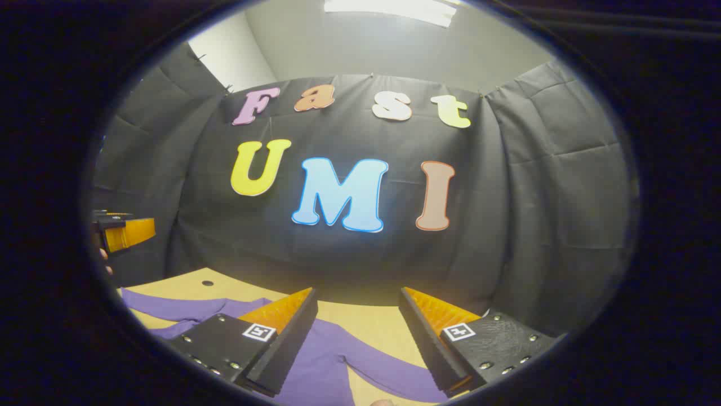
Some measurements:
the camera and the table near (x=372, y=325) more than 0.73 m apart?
nope
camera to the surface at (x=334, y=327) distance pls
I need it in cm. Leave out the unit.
41.6
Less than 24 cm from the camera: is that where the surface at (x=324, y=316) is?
nope
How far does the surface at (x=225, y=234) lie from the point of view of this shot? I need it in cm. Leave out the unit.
63.6
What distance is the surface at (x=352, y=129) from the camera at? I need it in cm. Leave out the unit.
69.6
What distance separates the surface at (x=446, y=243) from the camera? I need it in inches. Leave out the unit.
25.2
